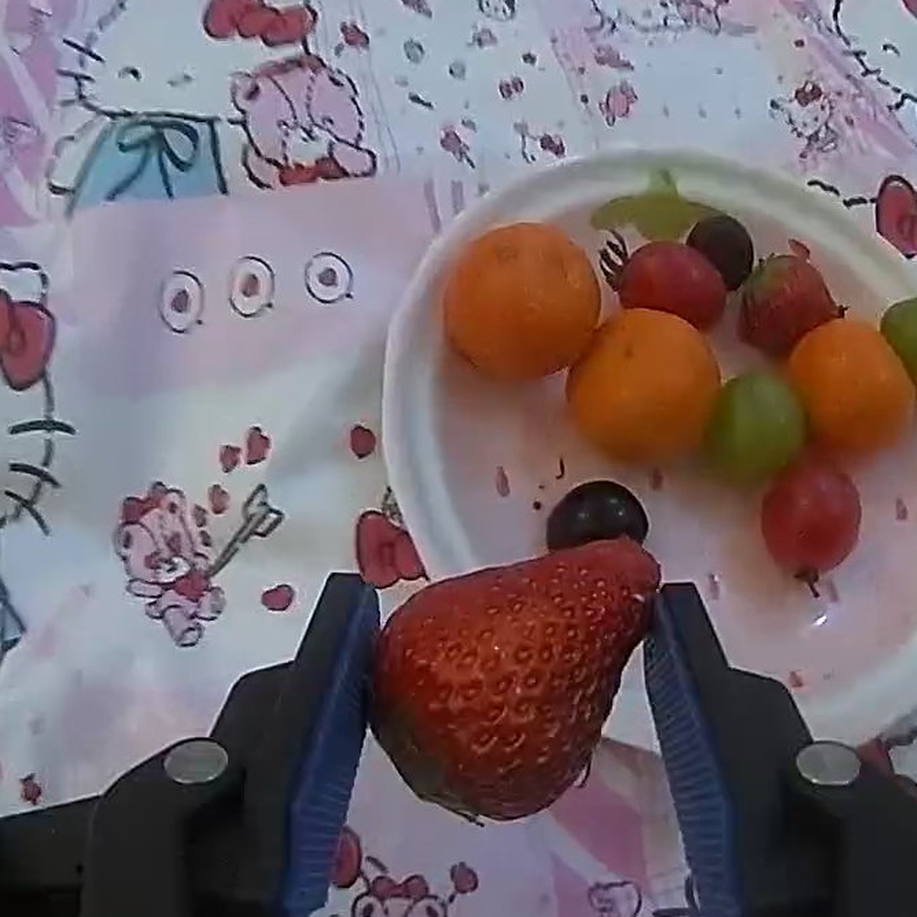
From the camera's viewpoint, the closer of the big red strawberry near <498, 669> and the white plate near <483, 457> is the big red strawberry.
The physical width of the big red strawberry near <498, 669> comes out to 3.1 cm.
